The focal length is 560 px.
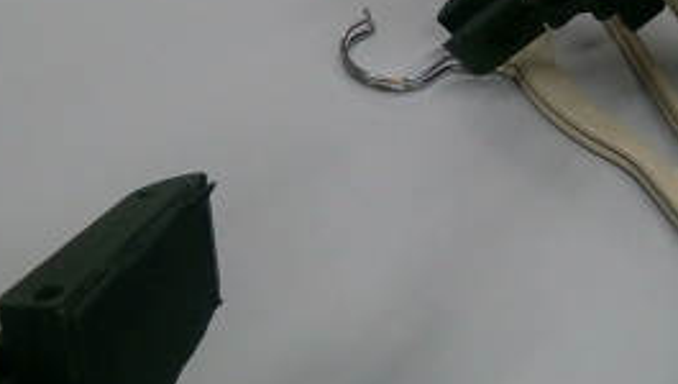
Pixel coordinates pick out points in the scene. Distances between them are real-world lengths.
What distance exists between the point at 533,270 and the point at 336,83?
0.119m

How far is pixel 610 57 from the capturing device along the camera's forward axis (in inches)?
10.50

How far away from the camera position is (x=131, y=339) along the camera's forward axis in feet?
0.243

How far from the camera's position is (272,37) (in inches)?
10.63

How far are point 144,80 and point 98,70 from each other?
0.070ft

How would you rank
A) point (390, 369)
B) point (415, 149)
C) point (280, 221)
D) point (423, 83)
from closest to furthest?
point (390, 369) → point (280, 221) → point (415, 149) → point (423, 83)

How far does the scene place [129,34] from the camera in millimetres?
268

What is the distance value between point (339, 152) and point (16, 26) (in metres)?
0.167

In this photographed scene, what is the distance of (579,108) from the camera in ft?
0.762

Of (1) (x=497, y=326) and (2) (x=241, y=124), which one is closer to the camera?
(1) (x=497, y=326)

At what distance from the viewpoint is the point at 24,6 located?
281 mm

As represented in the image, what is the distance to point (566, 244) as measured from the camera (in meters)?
0.194

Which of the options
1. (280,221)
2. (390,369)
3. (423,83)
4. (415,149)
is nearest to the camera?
(390,369)

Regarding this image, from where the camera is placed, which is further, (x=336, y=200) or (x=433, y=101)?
(x=433, y=101)

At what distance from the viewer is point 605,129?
22.5 centimetres

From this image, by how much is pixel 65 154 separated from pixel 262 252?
8.8 cm

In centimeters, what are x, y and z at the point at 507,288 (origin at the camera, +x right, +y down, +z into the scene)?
(5.7, 3.2, 18.3)

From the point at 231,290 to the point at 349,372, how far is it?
4.6 centimetres

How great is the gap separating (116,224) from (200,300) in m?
0.019

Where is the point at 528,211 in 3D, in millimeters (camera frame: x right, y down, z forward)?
(72, 7, 204)

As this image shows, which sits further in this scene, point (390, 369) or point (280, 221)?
point (280, 221)

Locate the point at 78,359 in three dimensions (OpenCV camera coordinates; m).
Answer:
(-0.028, 0.018, 0.065)

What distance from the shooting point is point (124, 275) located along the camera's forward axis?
7.2 centimetres
